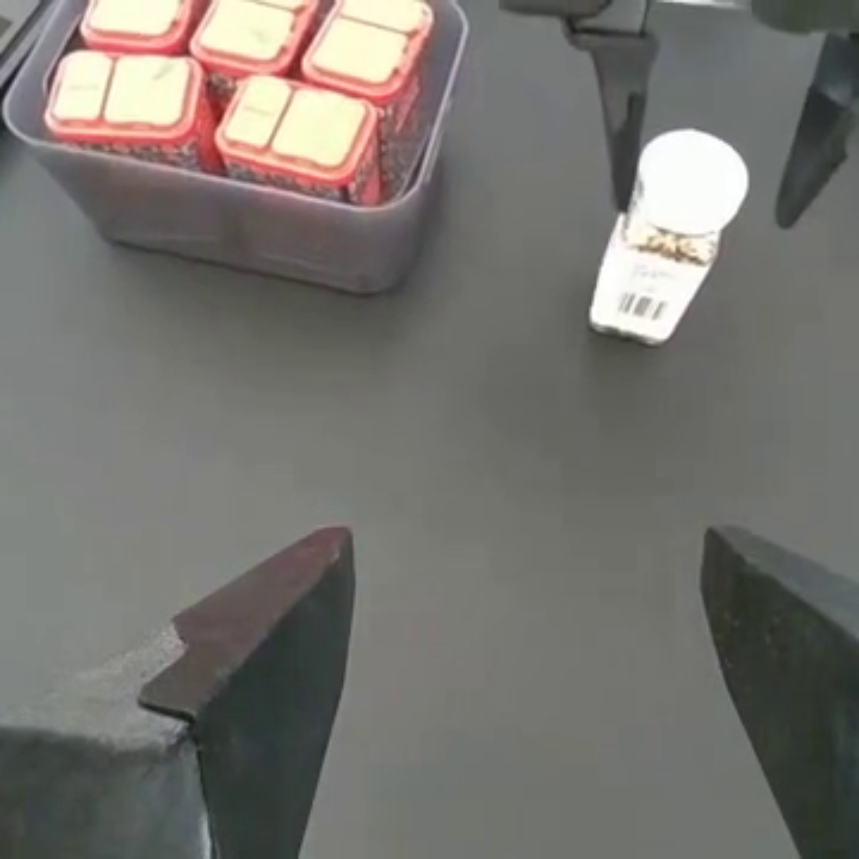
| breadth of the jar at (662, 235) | 4.4 centimetres. |
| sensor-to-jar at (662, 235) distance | 31.9 centimetres. |
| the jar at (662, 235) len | 10.4 centimetres. |
